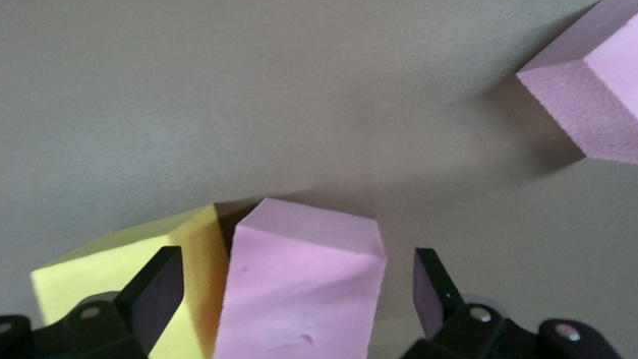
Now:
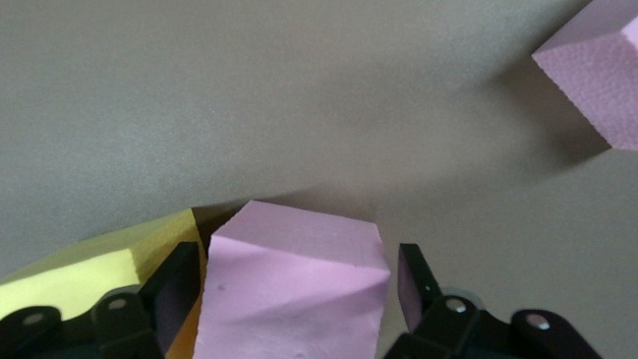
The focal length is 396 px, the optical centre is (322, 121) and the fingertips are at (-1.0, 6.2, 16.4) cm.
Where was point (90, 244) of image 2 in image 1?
[123, 234]
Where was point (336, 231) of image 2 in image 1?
[341, 225]
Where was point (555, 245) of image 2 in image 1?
[535, 242]
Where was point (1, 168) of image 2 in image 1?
[47, 165]
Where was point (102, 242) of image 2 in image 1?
[133, 232]
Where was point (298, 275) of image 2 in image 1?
[308, 260]
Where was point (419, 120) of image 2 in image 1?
[416, 129]
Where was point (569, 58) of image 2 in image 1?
[546, 78]
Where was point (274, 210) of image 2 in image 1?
[287, 206]
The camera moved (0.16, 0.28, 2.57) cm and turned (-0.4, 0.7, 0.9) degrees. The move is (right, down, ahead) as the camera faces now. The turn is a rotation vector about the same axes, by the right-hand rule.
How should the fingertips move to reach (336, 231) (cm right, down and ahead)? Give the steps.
Same point in image 1: (341, 225)
Lens distortion: small
Corrected for the turn = (341, 225) rotated by (0.4, -0.7, -0.9) degrees = (338, 222)
Parallax in y = 222 - 231 = -9 px, too small to triangulate
Estimated depth: about 16.7 cm
Right of the camera = (x - centre x) * depth / focal length = (336 - 322) * 16.7 / 396 = 0.6 cm
Down from the camera = (y - centre y) * depth / focal length = (231 - 121) * 16.7 / 396 = 4.6 cm
From the fingertips = (right, down, depth) - fingertips = (0.6, 4.6, 16.7) - (-1.0, 6.2, 16.4) = (1.6, -1.6, 0.3) cm
Between the fingers? maybe
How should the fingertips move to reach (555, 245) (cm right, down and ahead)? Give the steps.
Same point in image 1: (535, 242)
Lens distortion: small
Corrected for the turn = (535, 242) rotated by (0.4, -0.7, -0.9) degrees = (530, 235)
Parallax in x = 530 - 555 = -25 px
Pixels from centre = 530 - 322 = 208 px
Depth = (focal length * move right - pixels from centre * move ahead) / parallax = (396 * 0.16 - 208 * 2.57) / (-25) = (63.36 - 534.56) / (-25) = -471.2 / (-25) = 18.8 cm
Right of the camera = (x - centre x) * depth / focal length = (555 - 322) * 18.8 / 396 = 11.1 cm
Down from the camera = (y - centre y) * depth / focal length = (245 - 121) * 18.8 / 396 = 5.9 cm
From the fingertips = (right, down, depth) - fingertips = (11.1, 5.9, 18.8) - (-1.0, 6.2, 16.4) = (12.1, -0.3, 2.4) cm
Between the fingers? no
